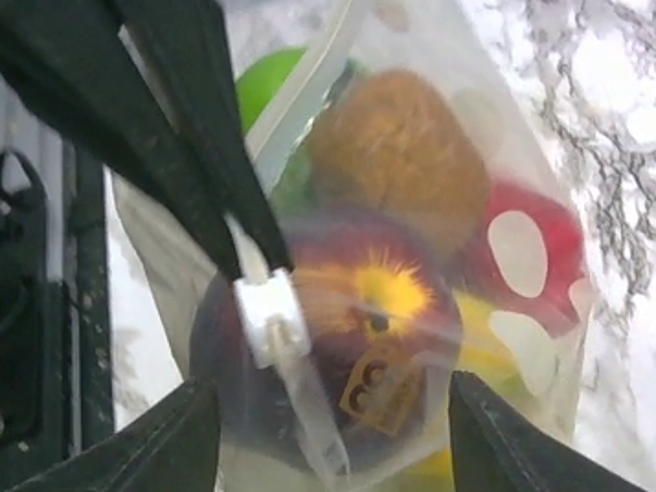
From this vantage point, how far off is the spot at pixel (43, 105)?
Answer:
about 14 cm
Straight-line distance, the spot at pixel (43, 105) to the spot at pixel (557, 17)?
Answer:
about 46 cm
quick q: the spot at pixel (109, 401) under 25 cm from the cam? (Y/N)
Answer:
N
